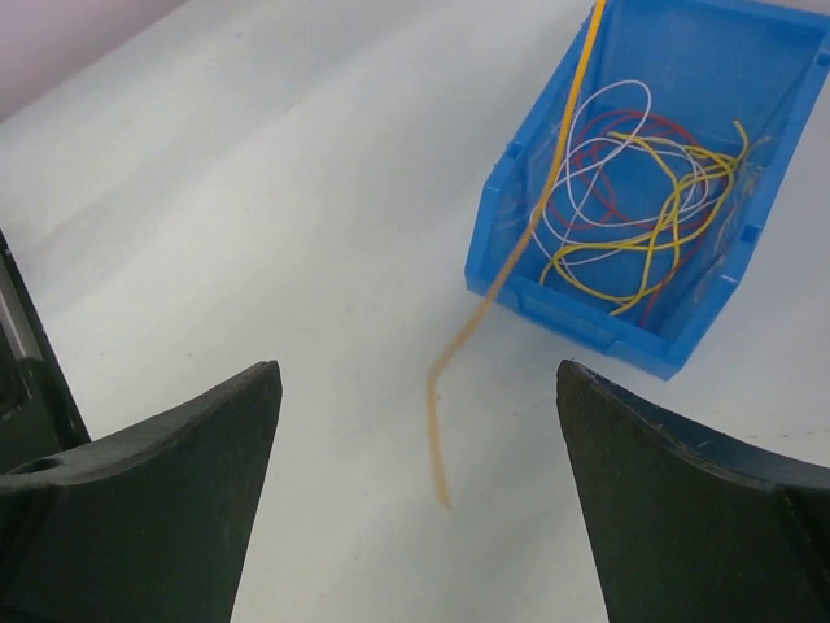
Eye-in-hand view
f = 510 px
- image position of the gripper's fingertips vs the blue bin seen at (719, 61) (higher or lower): Lower.
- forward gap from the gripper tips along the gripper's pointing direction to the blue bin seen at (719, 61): 293 mm.
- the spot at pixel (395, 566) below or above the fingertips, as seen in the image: Below.
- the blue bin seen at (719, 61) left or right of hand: Right.
